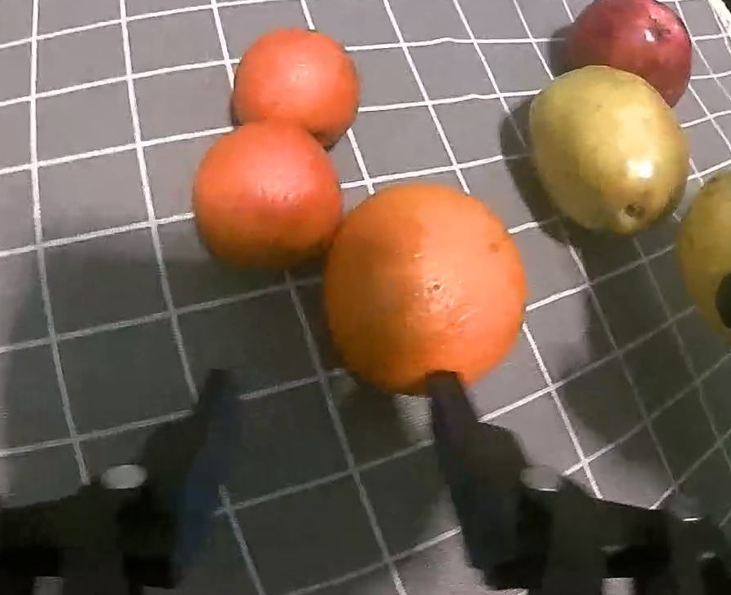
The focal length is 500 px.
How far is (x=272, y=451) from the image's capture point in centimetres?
14.8

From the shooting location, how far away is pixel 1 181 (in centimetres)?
13.9

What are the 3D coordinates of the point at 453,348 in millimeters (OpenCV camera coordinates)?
(22, 13, 123)

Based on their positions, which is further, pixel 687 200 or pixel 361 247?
pixel 687 200

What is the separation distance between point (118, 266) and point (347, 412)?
0.09 meters

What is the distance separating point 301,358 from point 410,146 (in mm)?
97

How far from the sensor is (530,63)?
22.8cm

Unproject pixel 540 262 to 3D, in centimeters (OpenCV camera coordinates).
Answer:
(7.2, -1.3, 19.7)

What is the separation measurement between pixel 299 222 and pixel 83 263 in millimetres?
76

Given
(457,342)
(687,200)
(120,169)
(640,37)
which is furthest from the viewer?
(687,200)

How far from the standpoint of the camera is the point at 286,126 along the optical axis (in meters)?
0.14

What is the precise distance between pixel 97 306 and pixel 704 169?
0.32 meters

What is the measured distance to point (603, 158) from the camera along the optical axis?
6.20 inches

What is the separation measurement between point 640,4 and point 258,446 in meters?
0.25

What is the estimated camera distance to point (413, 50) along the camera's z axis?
20.9 cm

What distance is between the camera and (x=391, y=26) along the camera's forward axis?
0.21 metres

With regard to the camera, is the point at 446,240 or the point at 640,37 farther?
the point at 640,37

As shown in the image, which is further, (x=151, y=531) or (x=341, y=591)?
(x=341, y=591)

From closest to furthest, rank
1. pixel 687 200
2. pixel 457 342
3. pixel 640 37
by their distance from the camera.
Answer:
pixel 457 342, pixel 640 37, pixel 687 200

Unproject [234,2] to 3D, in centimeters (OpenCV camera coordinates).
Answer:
(-5.6, -12.9, 18.6)

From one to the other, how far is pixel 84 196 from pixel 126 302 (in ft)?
0.14

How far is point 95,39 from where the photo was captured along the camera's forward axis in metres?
0.16

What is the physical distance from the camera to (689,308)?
0.21 metres
